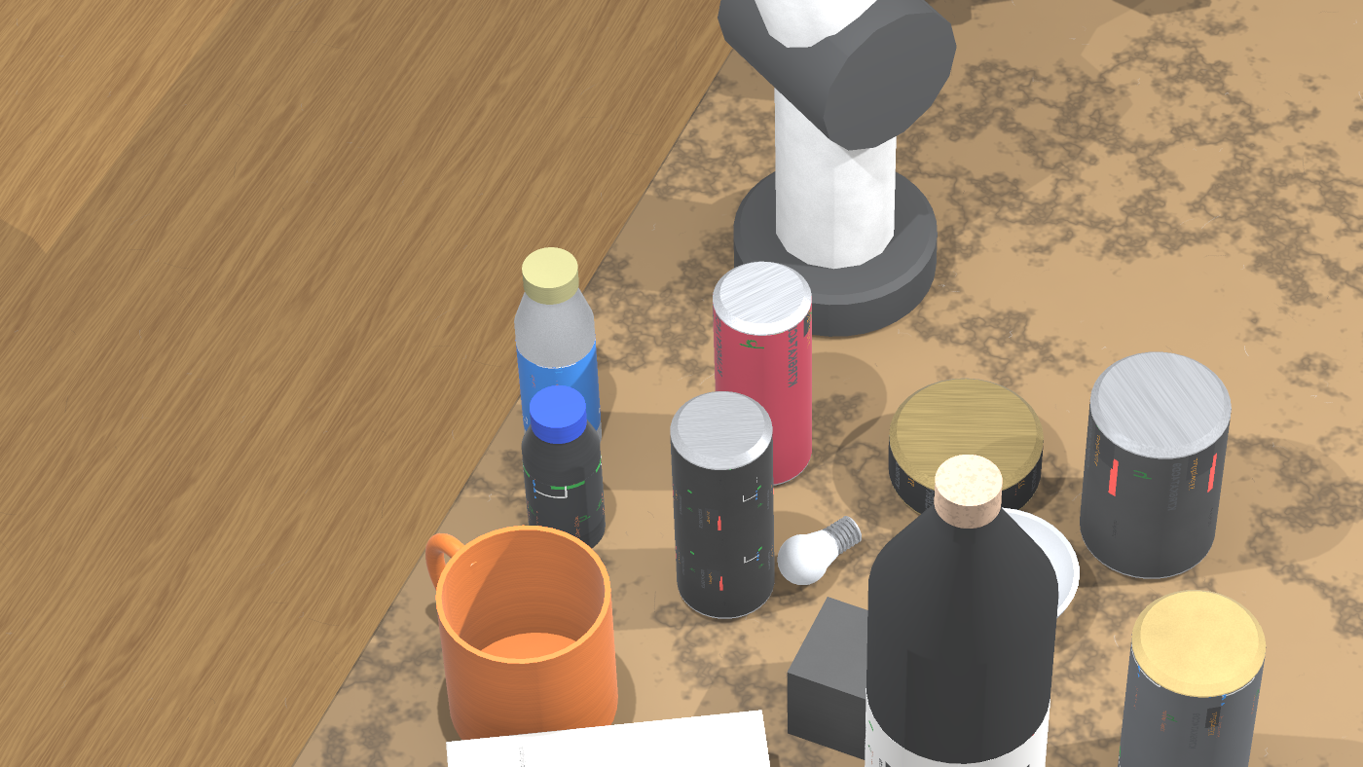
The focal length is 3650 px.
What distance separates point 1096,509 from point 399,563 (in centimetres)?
94.6

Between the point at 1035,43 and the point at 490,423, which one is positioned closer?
the point at 1035,43

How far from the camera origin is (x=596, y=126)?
310.1 cm

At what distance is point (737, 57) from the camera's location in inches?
88.92

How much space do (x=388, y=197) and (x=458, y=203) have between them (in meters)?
0.059

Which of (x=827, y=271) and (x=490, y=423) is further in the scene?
(x=490, y=423)

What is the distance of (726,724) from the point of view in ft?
6.165

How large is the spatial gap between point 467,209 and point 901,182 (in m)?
0.956

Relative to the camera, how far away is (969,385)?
2.029 m

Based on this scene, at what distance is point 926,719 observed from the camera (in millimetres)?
1695

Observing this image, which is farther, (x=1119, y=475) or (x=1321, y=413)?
(x=1321, y=413)

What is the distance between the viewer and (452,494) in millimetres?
2837

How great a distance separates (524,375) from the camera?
6.566 ft

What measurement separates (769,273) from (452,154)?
116.3cm

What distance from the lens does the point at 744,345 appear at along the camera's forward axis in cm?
194.0

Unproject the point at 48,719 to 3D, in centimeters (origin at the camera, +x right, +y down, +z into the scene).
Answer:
(-47.0, 24.9, 270.5)

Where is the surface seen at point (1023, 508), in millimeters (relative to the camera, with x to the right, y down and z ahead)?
(189, 69, 2016)
